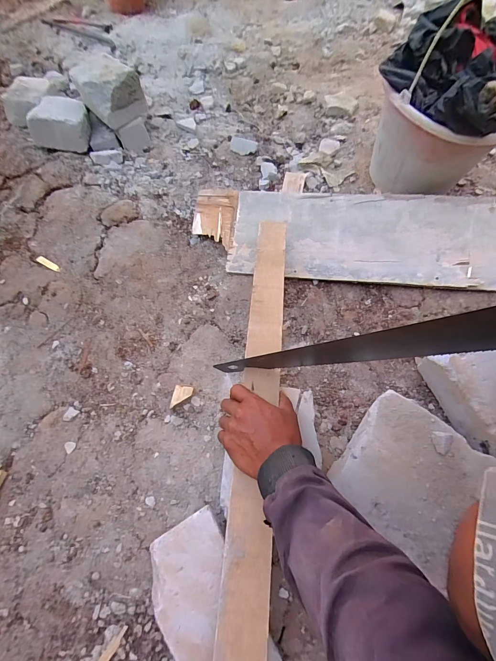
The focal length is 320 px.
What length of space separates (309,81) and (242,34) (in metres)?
0.404

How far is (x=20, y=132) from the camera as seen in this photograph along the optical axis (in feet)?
2.988

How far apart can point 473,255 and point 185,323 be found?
592 millimetres

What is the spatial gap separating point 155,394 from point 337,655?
457 mm

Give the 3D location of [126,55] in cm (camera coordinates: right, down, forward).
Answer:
(-43.0, -97.6, 112.0)

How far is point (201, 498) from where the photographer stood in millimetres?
489

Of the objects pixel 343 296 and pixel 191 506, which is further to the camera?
pixel 343 296

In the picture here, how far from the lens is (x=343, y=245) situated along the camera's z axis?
663mm

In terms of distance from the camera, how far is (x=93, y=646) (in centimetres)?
42.4

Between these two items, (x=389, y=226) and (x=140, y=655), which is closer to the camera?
(x=140, y=655)

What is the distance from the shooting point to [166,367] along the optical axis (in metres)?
0.603

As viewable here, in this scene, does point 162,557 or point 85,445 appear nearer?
point 162,557

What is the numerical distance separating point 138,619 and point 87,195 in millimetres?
840

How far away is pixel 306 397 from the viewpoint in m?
0.483

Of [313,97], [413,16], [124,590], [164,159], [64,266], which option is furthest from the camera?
[413,16]

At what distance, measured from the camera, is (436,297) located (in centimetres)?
64.0

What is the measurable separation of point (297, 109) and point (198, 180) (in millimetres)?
437

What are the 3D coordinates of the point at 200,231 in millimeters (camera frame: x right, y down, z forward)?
(-105, -221, 703)

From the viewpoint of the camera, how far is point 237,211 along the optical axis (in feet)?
2.303

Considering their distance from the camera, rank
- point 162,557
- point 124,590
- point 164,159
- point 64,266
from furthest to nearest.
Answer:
point 164,159 > point 64,266 > point 124,590 > point 162,557

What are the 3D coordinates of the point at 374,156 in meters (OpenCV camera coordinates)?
(0.290, -0.398, 0.721)

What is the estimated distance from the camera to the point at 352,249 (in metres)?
0.657

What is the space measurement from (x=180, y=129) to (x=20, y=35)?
0.940 metres
